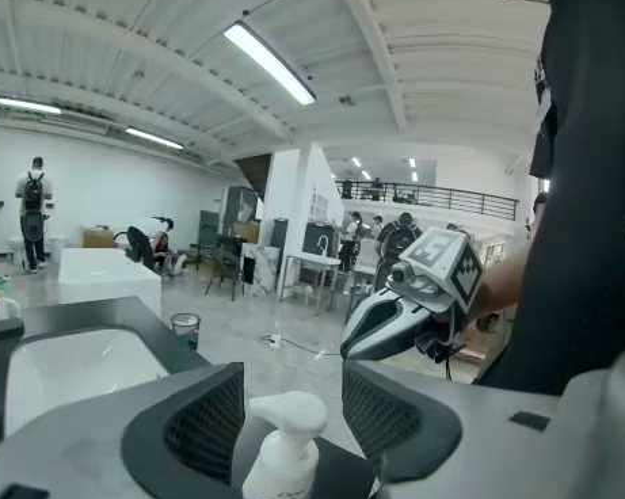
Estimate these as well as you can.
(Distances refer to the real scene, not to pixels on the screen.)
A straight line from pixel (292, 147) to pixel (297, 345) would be 309 centimetres long.
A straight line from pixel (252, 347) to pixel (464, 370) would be 228 centimetres long.
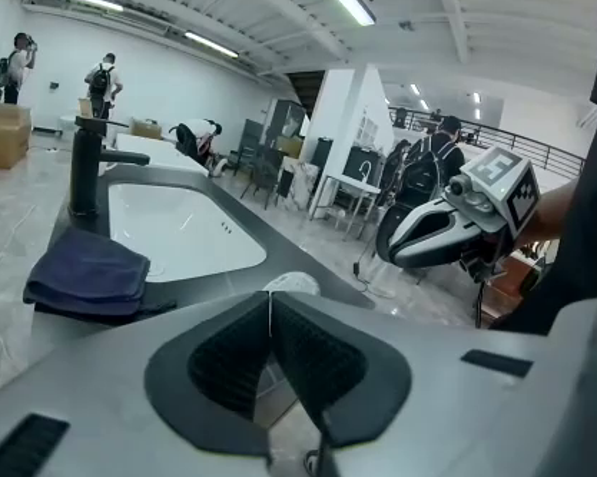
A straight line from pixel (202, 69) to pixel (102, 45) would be 229 centimetres long.
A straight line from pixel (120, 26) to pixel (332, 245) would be 562 centimetres long.
